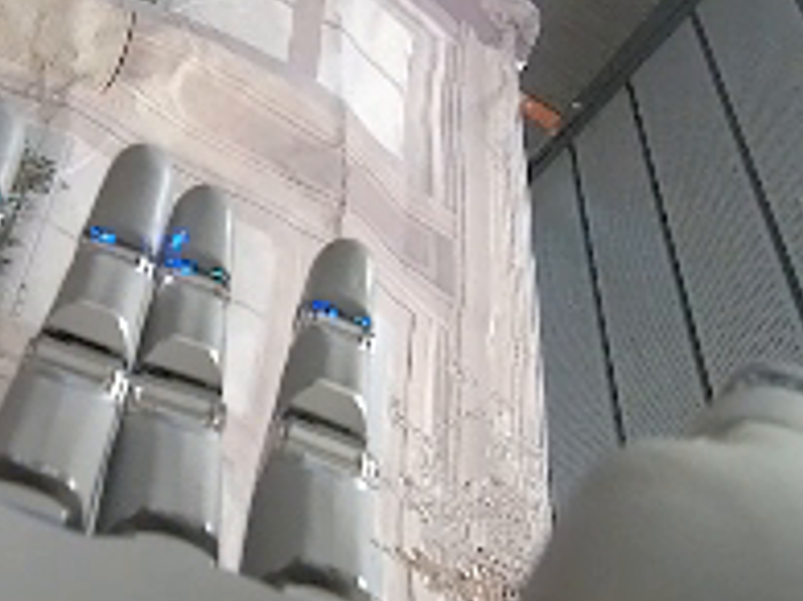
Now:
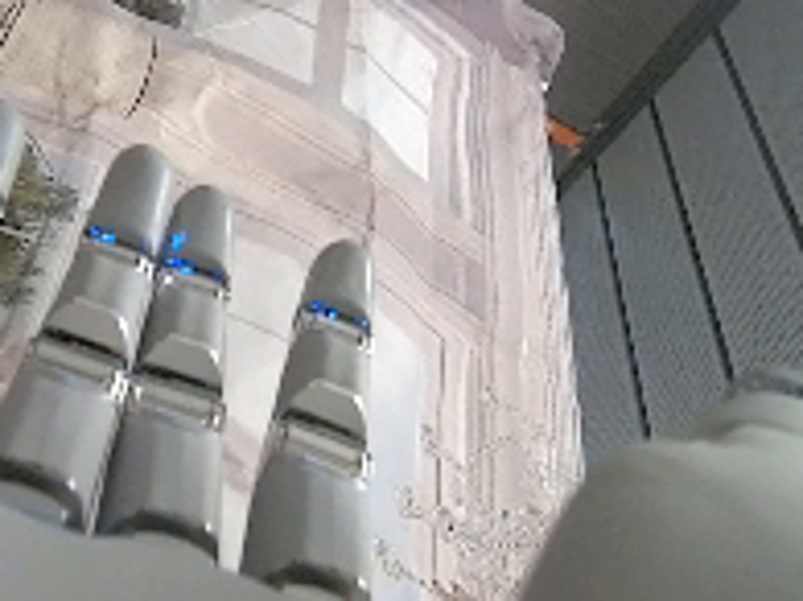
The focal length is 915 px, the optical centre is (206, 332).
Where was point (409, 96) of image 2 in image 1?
[385, 75]
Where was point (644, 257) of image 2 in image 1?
[618, 237]
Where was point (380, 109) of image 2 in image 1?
[356, 87]
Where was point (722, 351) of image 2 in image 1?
[691, 329]
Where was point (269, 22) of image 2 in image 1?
out of view
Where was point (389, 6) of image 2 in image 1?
out of view
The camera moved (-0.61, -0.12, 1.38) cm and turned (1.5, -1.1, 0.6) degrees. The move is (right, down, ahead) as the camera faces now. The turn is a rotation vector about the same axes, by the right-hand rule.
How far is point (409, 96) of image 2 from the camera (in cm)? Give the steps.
In image 1: (385, 75)
Lens distortion: small, but non-square pixels can throw off triangulation
Depth by eye ≈ 87.0 cm
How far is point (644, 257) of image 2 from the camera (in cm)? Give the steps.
In image 1: (618, 237)
Lens distortion: small
Corrected for the turn = (618, 237) rotated by (-1.5, 1.1, -0.6) degrees = (637, 256)
Disparity in x = 637 - 644 = -7 px, too small to triangulate
Depth by eye ≈ 202.5 cm
